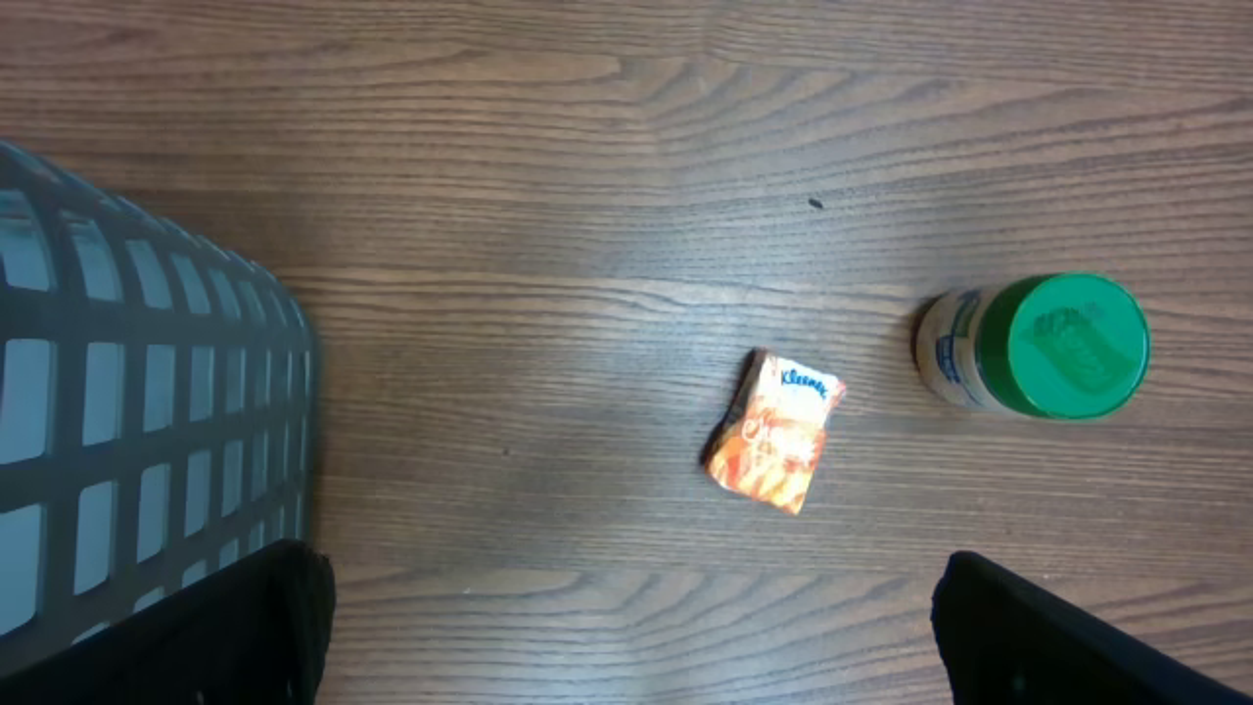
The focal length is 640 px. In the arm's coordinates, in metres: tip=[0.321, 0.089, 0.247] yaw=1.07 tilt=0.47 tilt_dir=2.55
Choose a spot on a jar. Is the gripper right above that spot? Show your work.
Jar: pixel (1032, 345)
Spot straight below the gripper: (602, 420)
Offset right in the image: about 0.186 m
Offset up in the image: about 0.043 m
Image right, in the arm's axes = (cos(yaw), sin(yaw)) = (cos(1.07), sin(1.07)) = (0.480, 0.877)
Image up, in the arm's axes = (-sin(yaw), cos(yaw)) = (-0.877, 0.480)
Move = offset right * image right + offset up * image up = 0.186 * (0.480, 0.877) + 0.043 * (-0.877, 0.480) = (0.052, 0.184) m
New position = tip + move = (0.321, 0.089) + (0.052, 0.184) = (0.373, 0.273) m
Distance to move = sqrt(0.052^2 + 0.184^2) = 0.191 m
Lined up (within 0.02 m)? 0.191 >= 0.02, so no
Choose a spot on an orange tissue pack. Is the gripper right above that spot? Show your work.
Orange tissue pack: pixel (772, 433)
Spot straight below the gripper: (602, 420)
Offset right in the image: about 0.086 m
Offset up in the image: about -0.003 m
Image right, in the arm's axes = (cos(yaw), sin(yaw)) = (cos(1.07), sin(1.07)) = (0.480, 0.877)
Image up, in the arm's axes = (-sin(yaw), cos(yaw)) = (-0.877, 0.480)
Move = offset right * image right + offset up * image up = 0.086 * (0.480, 0.877) + (-0.003) * (-0.877, 0.480) = (0.044, 0.074) m
New position = tip + move = (0.321, 0.089) + (0.044, 0.074) = (0.365, 0.163) m
Distance to move = sqrt(0.044^2 + 0.074^2) = 0.086 m
Lined up (within 0.02 m)? 0.086 >= 0.02, so no
